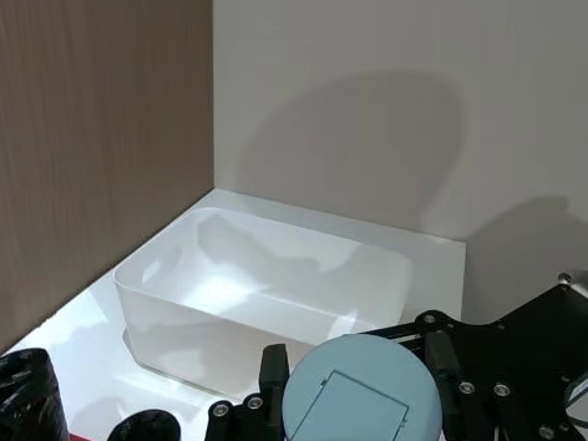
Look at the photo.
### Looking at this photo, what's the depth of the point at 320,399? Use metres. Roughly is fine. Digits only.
0.16

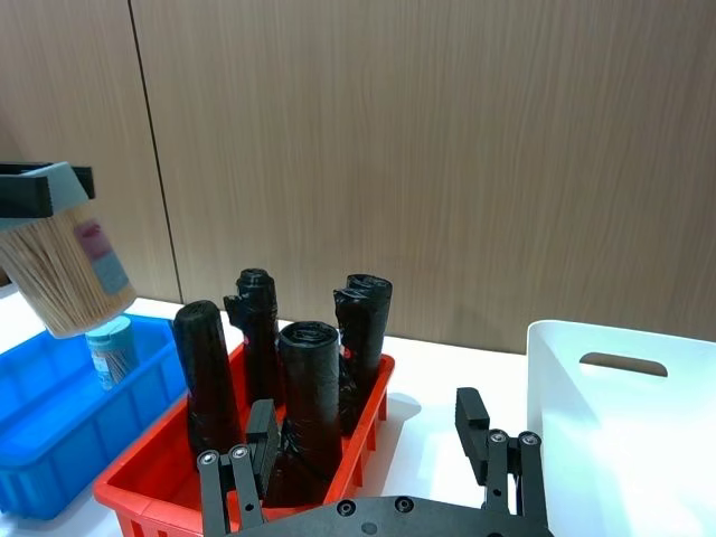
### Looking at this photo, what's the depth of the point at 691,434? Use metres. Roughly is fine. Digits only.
0.43

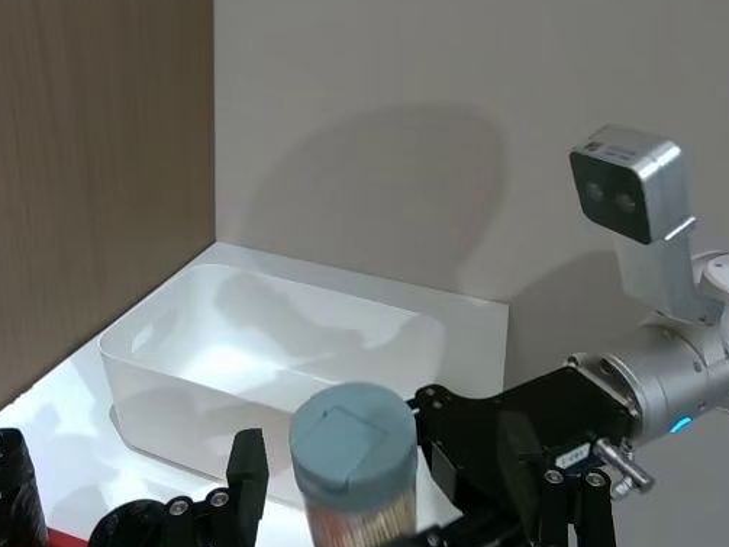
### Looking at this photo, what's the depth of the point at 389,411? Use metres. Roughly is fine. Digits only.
0.22

